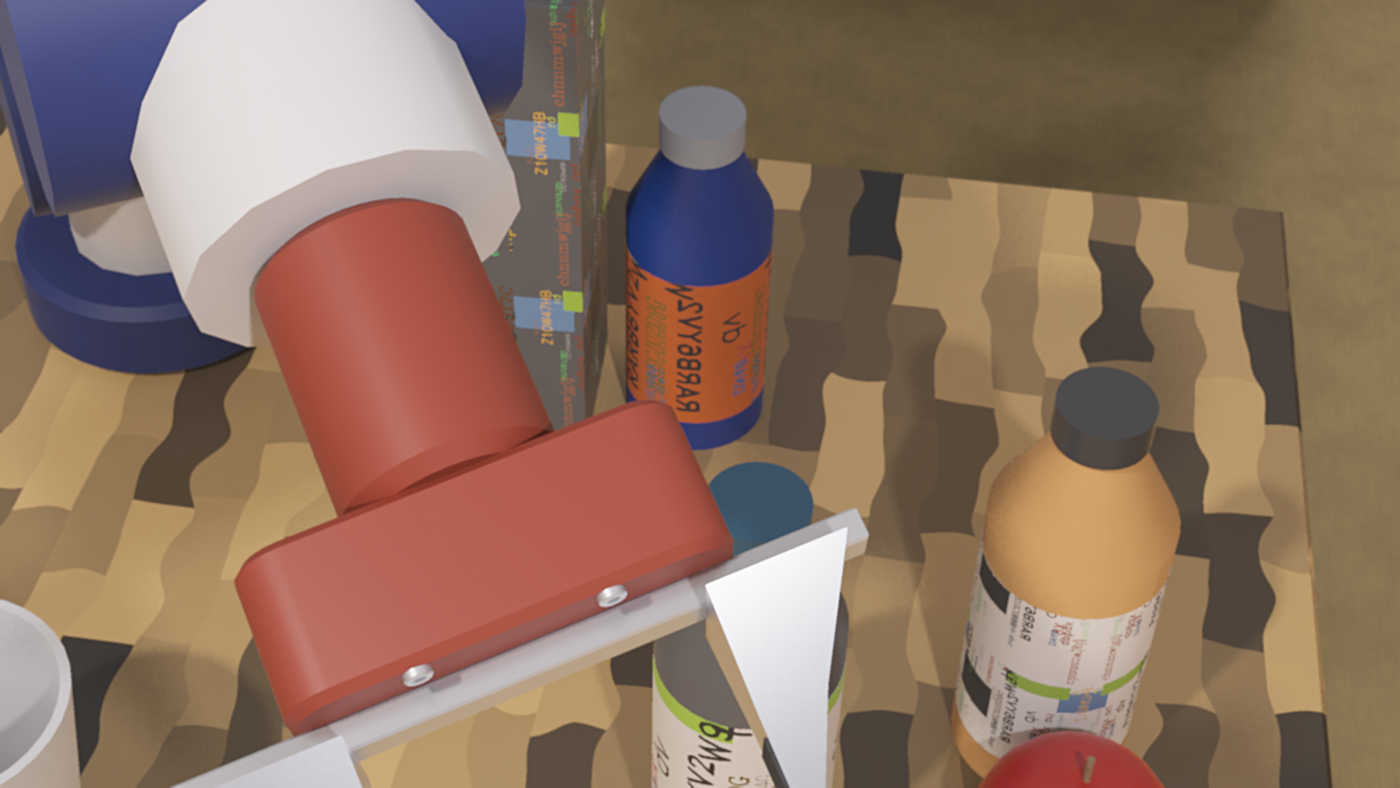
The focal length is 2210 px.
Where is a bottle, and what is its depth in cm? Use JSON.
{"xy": [699, 271], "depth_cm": 77.7}
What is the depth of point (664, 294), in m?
0.79
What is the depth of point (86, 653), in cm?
76.6
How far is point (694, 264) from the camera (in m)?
0.78
